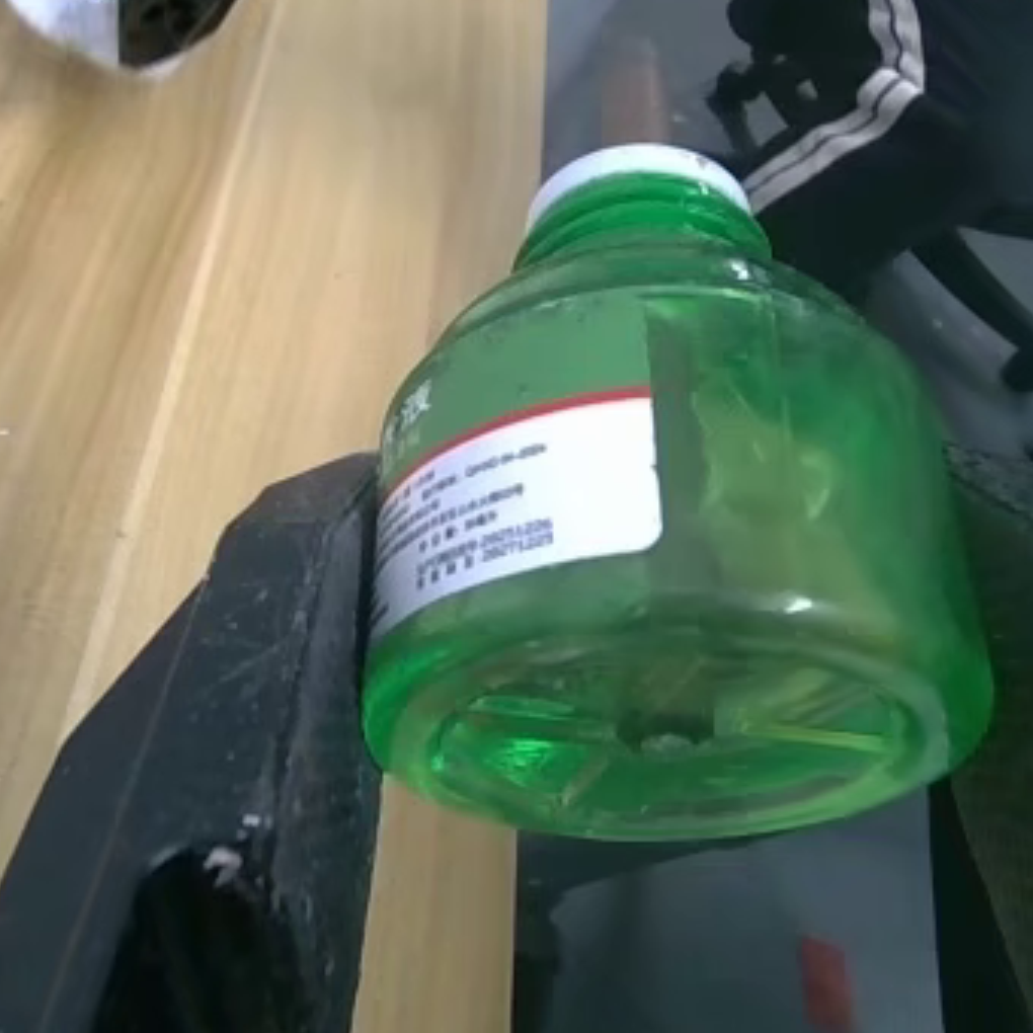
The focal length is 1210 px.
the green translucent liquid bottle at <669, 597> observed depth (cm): 6.8
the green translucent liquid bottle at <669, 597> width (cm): 3.8
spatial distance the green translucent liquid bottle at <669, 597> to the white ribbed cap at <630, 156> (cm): 5.0
